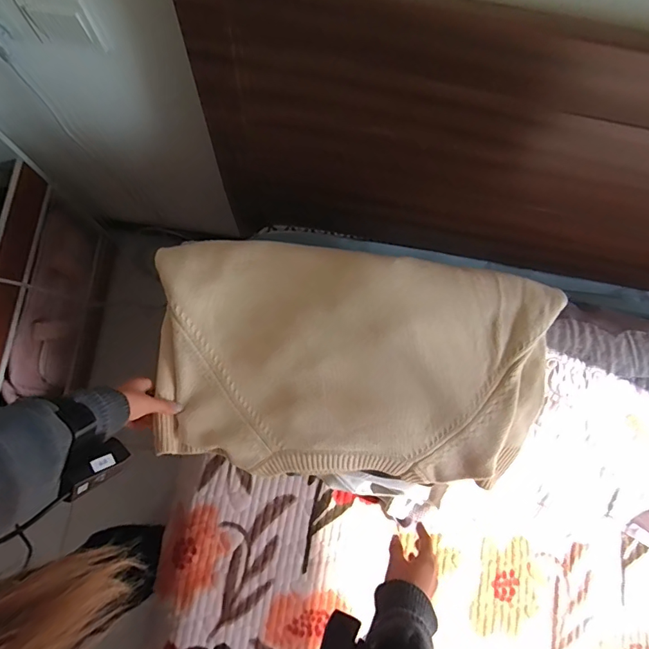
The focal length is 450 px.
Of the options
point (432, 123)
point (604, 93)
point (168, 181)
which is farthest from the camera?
point (168, 181)

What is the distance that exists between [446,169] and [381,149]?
0.335 feet

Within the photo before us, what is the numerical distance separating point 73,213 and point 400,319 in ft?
2.939

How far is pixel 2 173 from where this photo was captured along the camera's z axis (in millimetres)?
851

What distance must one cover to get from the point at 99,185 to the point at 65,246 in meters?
0.163

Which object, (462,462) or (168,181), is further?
(168,181)

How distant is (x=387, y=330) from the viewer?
22.85 inches

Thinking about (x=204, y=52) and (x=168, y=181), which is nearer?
(x=204, y=52)

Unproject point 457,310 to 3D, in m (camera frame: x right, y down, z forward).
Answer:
(0.176, -0.019, 0.593)

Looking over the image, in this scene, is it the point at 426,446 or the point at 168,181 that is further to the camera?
the point at 168,181

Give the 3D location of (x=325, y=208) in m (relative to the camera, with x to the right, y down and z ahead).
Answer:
(0.003, -0.217, 0.836)

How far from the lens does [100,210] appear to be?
113.4cm

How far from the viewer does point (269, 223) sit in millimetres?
918

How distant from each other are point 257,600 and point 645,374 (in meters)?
0.750

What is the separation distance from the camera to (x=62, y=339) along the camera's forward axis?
3.344ft

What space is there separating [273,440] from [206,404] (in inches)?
4.06

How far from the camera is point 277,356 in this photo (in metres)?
0.606

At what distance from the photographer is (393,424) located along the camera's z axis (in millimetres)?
592

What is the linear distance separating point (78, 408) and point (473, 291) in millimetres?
489

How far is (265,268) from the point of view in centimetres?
61.8

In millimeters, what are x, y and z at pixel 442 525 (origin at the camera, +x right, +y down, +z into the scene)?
(213, 362, 808)

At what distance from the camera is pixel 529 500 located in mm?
760

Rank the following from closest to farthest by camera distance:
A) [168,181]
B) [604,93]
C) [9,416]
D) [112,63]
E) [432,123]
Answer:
[9,416]
[604,93]
[432,123]
[112,63]
[168,181]
